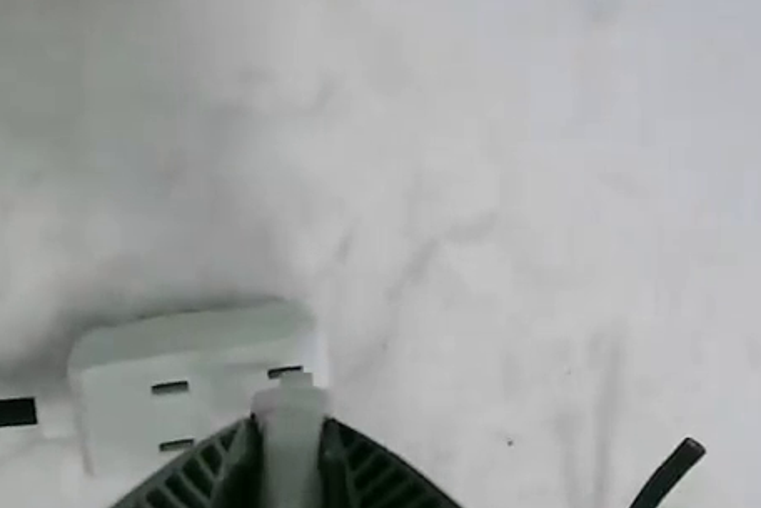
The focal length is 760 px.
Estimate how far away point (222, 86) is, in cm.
14.5
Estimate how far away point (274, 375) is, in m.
0.159
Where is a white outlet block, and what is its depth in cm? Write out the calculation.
Pixel: (159, 381)
Opposite edges: (78, 410), (325, 359)
Size in pixels = sqrt((325 - 78)**2 + (410 - 359)**2) = 252 px
True size ~ 5.1 cm
Depth = focal length * true size / size in pixels = 760 * 5.1 / 252 = 15.4 cm
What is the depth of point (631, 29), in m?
0.160
